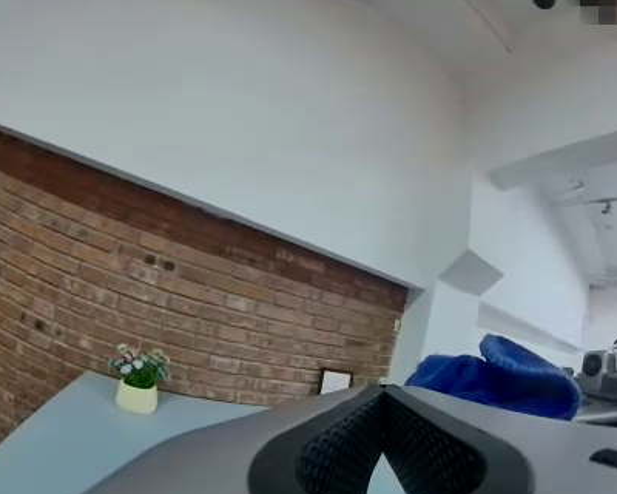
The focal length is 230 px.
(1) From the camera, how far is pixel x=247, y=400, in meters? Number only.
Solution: 0.831
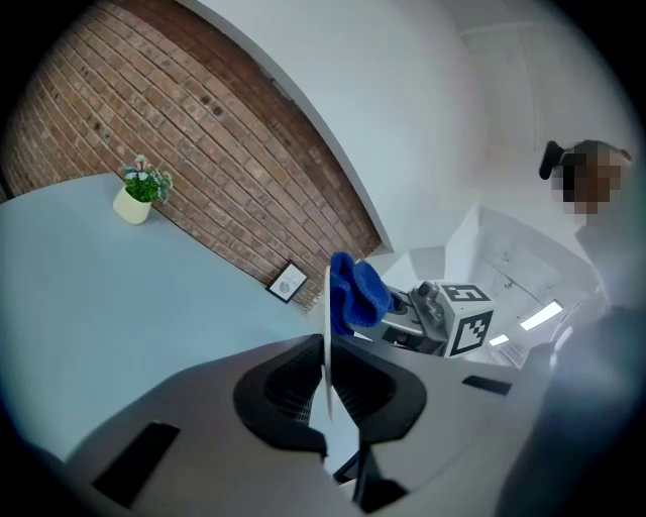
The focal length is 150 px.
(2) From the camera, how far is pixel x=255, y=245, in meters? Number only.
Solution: 0.673
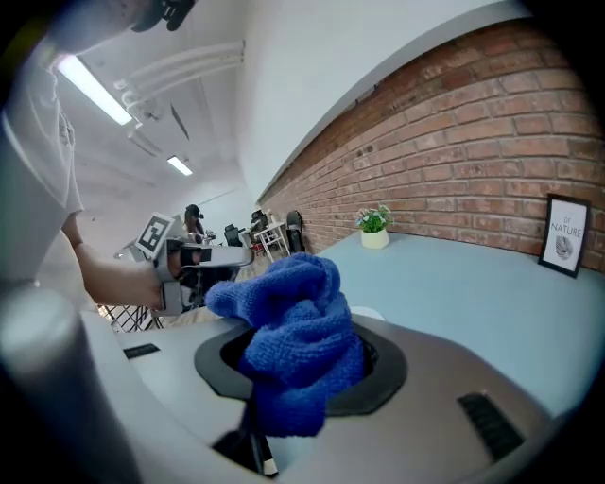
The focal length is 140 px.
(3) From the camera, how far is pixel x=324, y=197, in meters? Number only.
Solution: 1.131
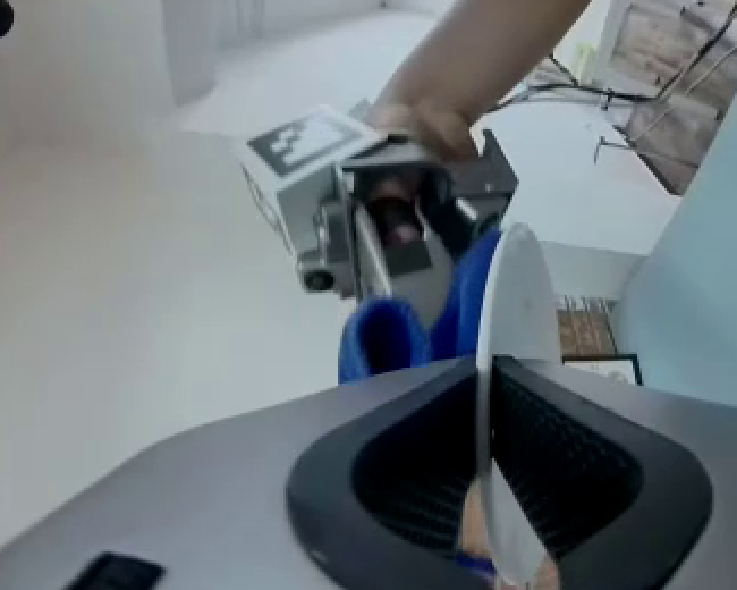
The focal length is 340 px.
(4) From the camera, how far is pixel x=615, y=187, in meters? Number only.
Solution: 0.976
